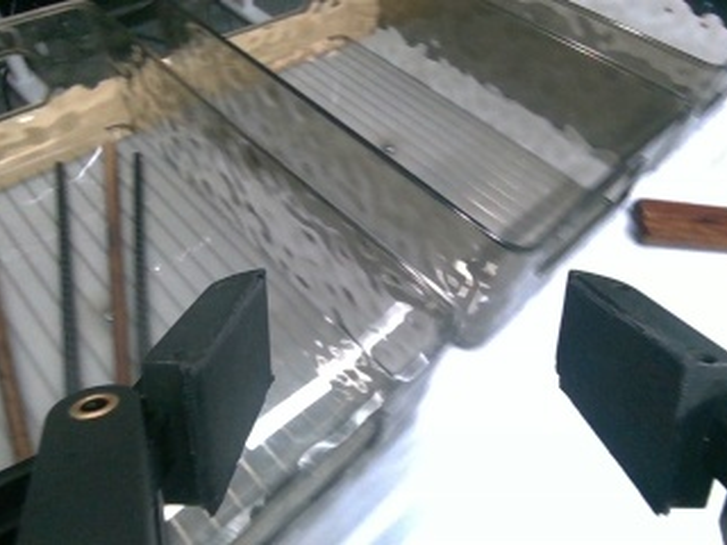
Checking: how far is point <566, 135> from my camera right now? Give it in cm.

30.1

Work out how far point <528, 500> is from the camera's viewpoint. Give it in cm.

19.8

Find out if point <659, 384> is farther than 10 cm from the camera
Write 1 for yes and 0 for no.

0

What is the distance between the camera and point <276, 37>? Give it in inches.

14.0

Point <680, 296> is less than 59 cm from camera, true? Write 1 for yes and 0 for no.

1

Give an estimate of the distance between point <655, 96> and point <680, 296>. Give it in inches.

4.2

